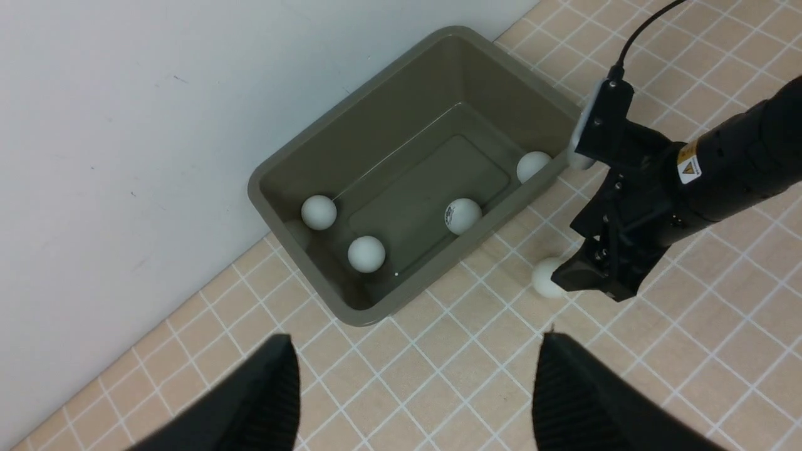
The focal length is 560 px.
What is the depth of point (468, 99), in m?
0.679
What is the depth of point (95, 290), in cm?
57.2
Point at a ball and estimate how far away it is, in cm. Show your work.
Location: (318, 210)
Opposite edges: (301, 212), (336, 212)
Apparent span = 336 - 301 = 35 px
Actual span ≈ 3.8 cm
Depth = focal length * actual span / apparent span = 560 * 3.8 / 35 = 60.8 cm
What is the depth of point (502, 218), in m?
0.511
